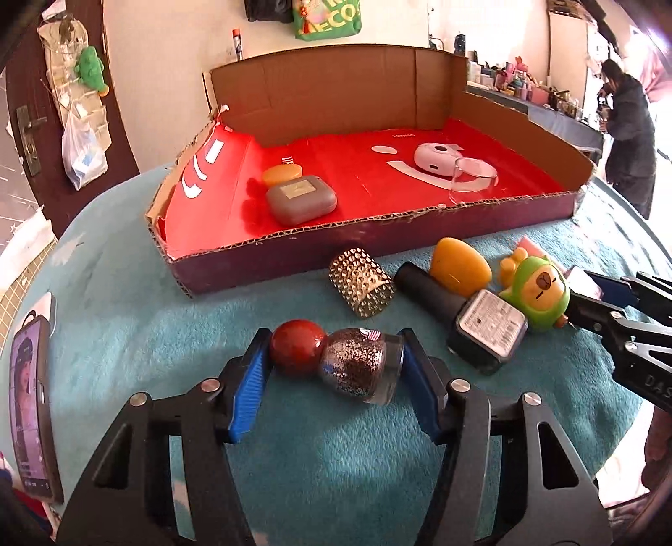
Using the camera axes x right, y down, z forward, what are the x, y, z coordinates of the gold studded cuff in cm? (1.3, 0.6, 12.6)
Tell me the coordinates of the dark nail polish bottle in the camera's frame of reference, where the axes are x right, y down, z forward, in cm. (6.0, 2.2, 10.9)
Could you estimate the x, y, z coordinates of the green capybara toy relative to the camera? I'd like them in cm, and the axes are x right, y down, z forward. (10.3, 1.3, 10.1)
